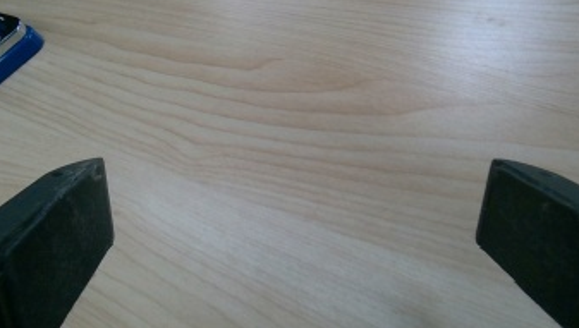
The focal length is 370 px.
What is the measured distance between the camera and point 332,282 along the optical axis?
0.437ft

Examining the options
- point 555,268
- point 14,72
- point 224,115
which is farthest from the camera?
point 14,72

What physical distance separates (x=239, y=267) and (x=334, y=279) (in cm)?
3.4

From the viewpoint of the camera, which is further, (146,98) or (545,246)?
(146,98)

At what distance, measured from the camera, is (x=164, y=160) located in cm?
16.9

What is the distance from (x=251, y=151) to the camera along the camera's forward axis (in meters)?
0.168

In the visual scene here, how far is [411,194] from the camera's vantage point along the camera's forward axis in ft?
0.494

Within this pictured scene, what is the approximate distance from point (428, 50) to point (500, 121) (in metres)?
0.054

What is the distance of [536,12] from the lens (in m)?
0.208

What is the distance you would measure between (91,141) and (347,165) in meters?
0.125

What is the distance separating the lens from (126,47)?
22.2 centimetres

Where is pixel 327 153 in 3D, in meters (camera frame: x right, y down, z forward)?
(0.016, -0.005, 0.165)

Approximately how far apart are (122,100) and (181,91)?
0.107 feet

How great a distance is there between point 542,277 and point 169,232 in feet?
0.395

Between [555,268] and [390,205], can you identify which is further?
[390,205]

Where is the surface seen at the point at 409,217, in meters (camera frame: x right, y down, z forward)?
(0.045, 0.020, 0.145)

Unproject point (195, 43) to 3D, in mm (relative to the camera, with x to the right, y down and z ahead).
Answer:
(-57, -72, 217)

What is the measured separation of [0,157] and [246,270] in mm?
143

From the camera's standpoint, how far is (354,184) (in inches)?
6.09

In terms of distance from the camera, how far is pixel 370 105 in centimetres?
17.9

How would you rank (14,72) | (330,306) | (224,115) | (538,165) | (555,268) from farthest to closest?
(14,72), (224,115), (538,165), (330,306), (555,268)

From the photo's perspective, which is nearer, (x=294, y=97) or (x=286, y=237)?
(x=286, y=237)

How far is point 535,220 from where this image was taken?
0.078m
